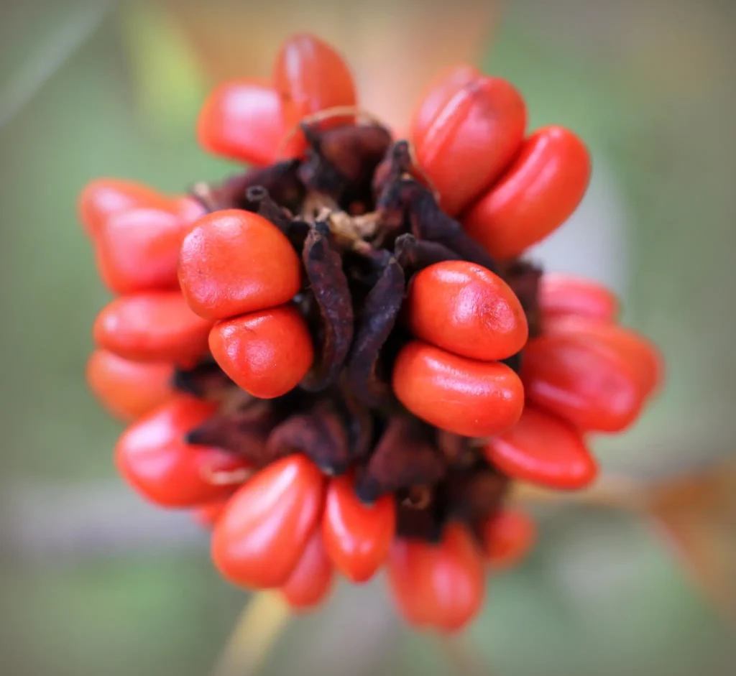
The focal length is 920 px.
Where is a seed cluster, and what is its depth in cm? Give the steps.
Location: (359, 335)
Opposite edges: (221, 88), (482, 595)
Apparent size = √((482 - 221)² + (595 - 88)²) = 570 px
Real size ≈ 4.1 cm
Depth = focal length × real size / apparent size = 920 × 4.1 / 570 = 6.6 cm
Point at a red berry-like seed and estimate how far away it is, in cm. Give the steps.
Location: (269, 523)
Opposite edges: (233, 582), (309, 461)
Apparent size = √((309 - 233)² + (582 - 461)²) = 143 px
Real size ≈ 1.0 cm
Depth = focal length × real size / apparent size = 920 × 1.0 / 143 = 6.4 cm
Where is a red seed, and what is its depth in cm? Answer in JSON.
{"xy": [532, 194], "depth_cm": 6.3}
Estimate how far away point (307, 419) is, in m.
0.068
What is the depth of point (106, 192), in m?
0.075
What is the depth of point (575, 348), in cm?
7.1
